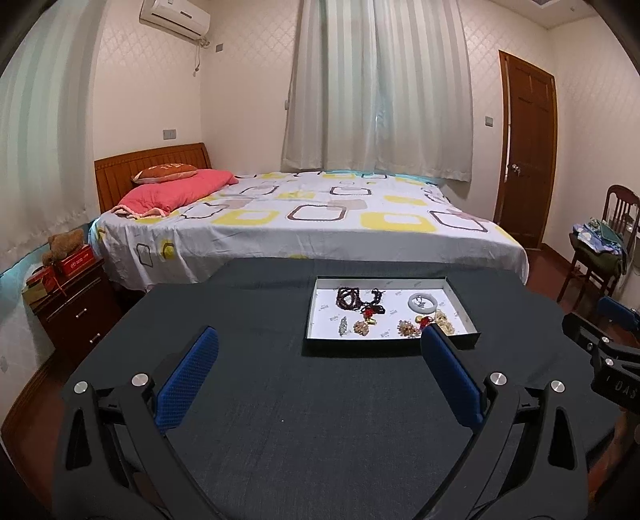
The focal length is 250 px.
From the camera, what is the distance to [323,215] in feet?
3.014

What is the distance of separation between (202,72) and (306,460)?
2815 millimetres

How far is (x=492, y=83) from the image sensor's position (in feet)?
4.606

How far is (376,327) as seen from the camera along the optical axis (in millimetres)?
461

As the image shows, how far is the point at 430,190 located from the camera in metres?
1.593

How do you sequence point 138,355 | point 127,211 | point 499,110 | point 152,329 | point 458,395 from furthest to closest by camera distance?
point 499,110 → point 127,211 → point 152,329 → point 138,355 → point 458,395

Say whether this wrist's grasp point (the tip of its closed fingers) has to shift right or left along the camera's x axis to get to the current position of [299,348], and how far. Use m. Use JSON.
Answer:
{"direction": "left", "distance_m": 0.037}

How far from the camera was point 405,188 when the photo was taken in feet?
4.946

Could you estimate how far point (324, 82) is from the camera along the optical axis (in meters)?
1.663

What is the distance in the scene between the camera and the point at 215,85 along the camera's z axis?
1781mm

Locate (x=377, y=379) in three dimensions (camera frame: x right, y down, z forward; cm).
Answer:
(9.0, 19.1, 35.1)

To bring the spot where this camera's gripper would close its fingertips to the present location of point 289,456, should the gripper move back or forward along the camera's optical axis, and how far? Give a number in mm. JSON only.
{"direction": "forward", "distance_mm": 105}

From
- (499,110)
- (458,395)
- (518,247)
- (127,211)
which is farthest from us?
(499,110)

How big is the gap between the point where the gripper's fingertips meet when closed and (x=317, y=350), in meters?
0.304

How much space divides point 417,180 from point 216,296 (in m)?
1.860

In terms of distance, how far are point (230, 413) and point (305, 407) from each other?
4.36 inches

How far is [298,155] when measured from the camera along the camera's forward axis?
1.971 metres

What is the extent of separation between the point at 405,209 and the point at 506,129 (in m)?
1.777

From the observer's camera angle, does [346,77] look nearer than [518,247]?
No

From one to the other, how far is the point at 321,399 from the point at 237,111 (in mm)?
2361

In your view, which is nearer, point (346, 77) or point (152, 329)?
point (152, 329)

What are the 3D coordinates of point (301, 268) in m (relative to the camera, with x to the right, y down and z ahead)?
(-0.055, 0.027, 0.708)

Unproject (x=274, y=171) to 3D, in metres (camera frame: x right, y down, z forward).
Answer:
(-0.416, -0.793, 2.128)

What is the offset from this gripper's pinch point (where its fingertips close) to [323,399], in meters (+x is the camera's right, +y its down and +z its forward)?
(0.005, 0.171, 0.191)

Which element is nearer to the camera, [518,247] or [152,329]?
[152,329]

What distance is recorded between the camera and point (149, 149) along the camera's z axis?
1424 mm

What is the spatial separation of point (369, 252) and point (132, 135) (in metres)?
1.792
